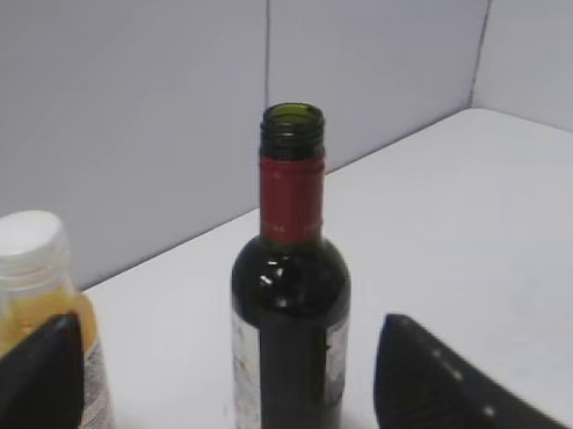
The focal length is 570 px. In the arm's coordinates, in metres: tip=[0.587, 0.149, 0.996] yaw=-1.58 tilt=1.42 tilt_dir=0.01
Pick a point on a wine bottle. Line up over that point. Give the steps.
Wine bottle: at (289, 274)
Spot straight below the gripper: below the picture
Error right in the picture ≈ 0.024 m
Error up in the picture ≈ 0.123 m
Picture right, in the arm's axes = (cos(yaw), sin(yaw)) = (cos(-1.58), sin(-1.58)) = (-0.009, -1.000)
Picture up, in the arm's axes = (-sin(yaw), cos(yaw)) = (1.000, -0.009)
Move = error right × picture right + error up × picture up = 0.024 × (-0.009, -1.000) + 0.123 × (1.000, -0.009) = (0.123, -0.025) m
New position = tip + move = (0.587, 0.149) + (0.123, -0.025) = (0.710, 0.124) m
Length of the move = √(0.123² + (-0.025)²) = 0.126 m
Lined up already (within 0.02 m)? 0.126 ≥ 0.02, so no
